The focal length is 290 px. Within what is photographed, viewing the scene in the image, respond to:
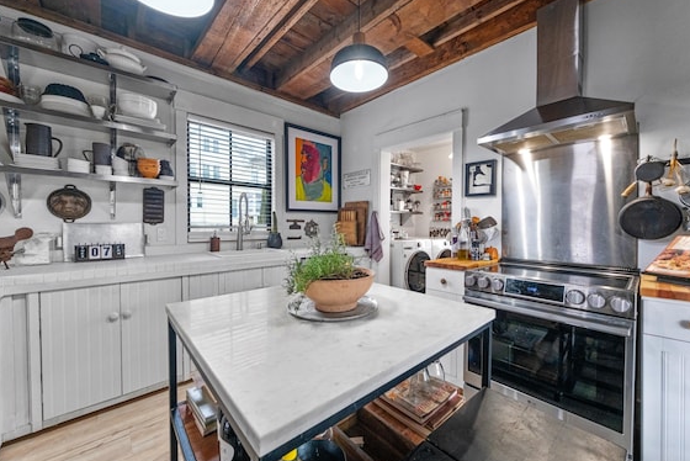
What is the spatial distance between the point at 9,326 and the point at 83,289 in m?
0.34

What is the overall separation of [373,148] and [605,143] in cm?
217

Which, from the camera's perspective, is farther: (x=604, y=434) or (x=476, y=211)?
(x=476, y=211)

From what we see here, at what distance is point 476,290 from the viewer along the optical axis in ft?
6.42

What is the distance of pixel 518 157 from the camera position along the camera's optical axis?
2.34 metres

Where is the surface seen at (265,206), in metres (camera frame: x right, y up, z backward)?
(-0.91, 0.27, -3.38)

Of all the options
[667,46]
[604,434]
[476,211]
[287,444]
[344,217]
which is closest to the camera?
[287,444]

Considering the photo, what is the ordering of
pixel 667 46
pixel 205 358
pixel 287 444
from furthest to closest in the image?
1. pixel 667 46
2. pixel 205 358
3. pixel 287 444

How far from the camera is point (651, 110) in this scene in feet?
5.92

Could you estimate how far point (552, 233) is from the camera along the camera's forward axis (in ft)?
7.15

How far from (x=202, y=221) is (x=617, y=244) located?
3.38 meters

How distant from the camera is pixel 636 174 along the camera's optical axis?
1.75 meters

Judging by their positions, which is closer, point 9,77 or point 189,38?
point 9,77

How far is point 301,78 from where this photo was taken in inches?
121

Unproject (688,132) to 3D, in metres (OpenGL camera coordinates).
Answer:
(2.01, 0.57, -1.68)

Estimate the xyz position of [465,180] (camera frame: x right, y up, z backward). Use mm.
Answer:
(1102, 456, -2674)

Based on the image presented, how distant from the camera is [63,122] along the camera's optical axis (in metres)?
2.14

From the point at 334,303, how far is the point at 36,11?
300cm

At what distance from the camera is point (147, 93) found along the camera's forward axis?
8.29ft

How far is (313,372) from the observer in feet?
2.06

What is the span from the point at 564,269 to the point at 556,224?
33cm

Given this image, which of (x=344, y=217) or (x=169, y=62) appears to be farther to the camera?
(x=344, y=217)

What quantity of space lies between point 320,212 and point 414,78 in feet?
6.14
